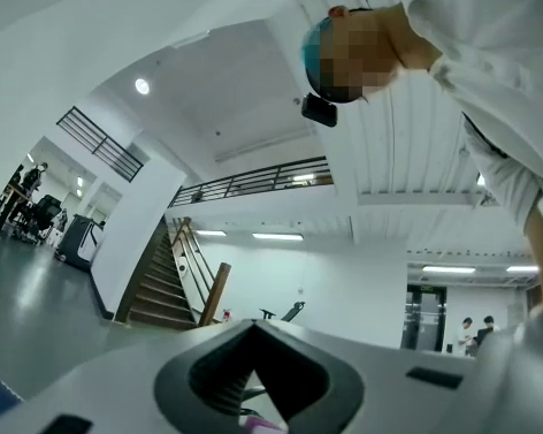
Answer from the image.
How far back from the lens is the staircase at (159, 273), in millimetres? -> roughly 2549mm
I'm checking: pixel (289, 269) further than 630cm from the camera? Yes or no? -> no
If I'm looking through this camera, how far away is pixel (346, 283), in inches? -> roughly 110in
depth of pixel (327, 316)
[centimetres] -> roughly 262cm
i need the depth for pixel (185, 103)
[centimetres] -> roughly 462cm
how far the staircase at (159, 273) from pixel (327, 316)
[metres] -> roughly 3.00m
